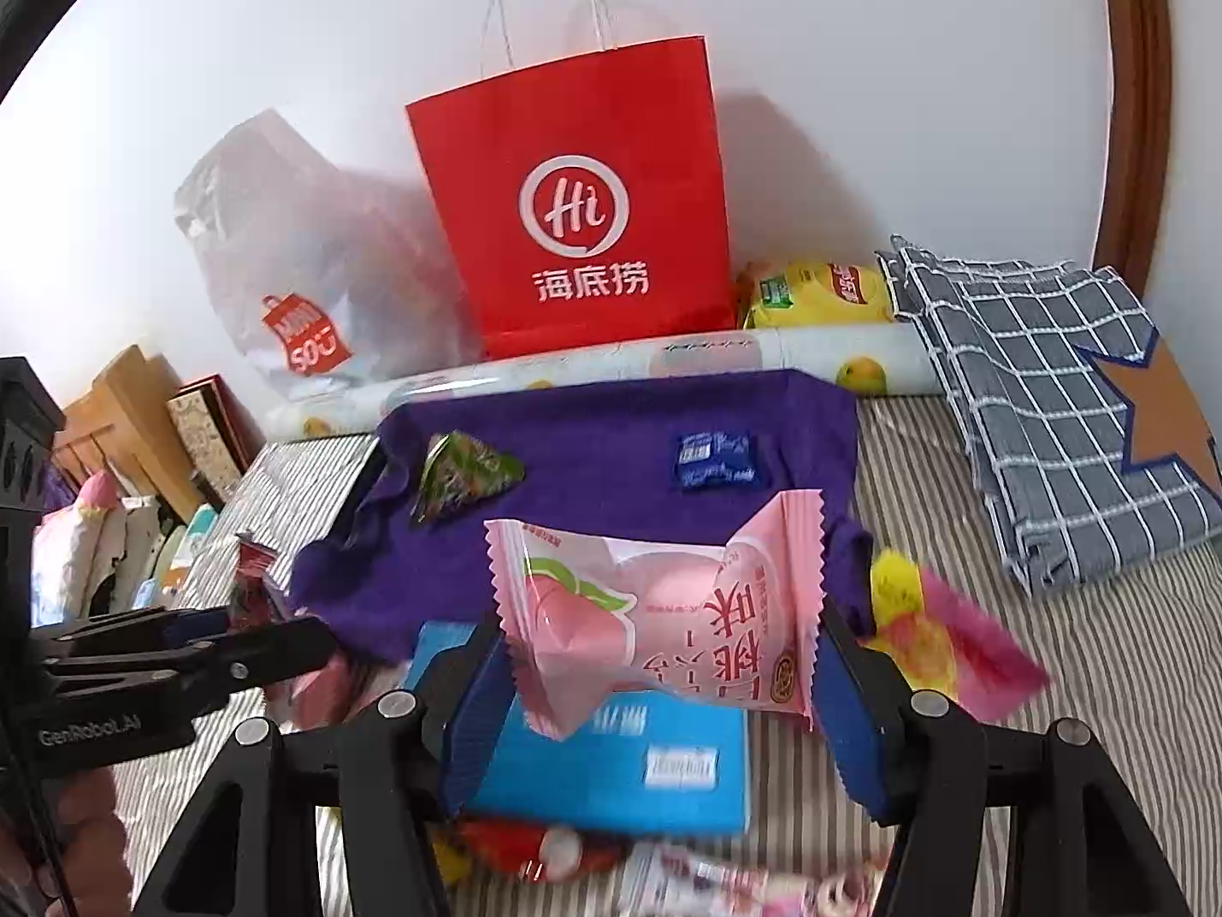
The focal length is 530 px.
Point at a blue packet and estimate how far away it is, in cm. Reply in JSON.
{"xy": [713, 460], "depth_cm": 33.6}
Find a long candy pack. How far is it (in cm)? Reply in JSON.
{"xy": [757, 890], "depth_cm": 15.4}
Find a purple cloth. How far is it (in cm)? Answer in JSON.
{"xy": [602, 436], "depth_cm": 38.8}
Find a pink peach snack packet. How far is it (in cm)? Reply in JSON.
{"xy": [663, 615], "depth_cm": 9.6}
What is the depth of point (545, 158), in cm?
32.8
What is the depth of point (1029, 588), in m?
0.236
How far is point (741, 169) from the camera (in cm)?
43.5
